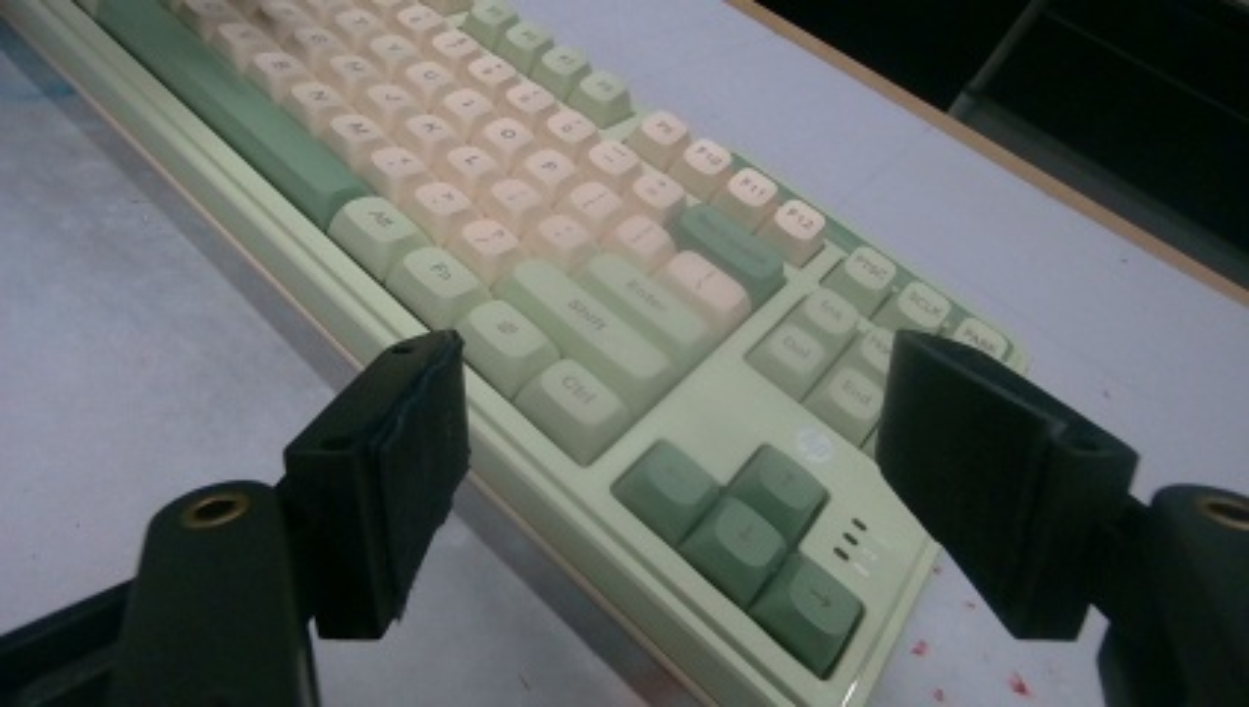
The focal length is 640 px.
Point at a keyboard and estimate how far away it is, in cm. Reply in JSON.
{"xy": [440, 172], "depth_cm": 18.9}
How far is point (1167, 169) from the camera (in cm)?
128.9
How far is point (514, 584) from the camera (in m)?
0.144
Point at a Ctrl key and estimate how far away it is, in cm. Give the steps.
Position in the image: (575, 407)
Endpoints: (541, 375), (608, 442)
Size in the image = sqrt((608 - 541)^2 + (442 - 375)^2) = 95 px
True size ≈ 2.2 cm
Distance from the camera = focal length * true size / size in the image = 640 * 2.2 / 95 = 14.8 cm
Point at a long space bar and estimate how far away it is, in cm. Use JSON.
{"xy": [296, 163], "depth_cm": 17.1}
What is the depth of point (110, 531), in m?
0.127
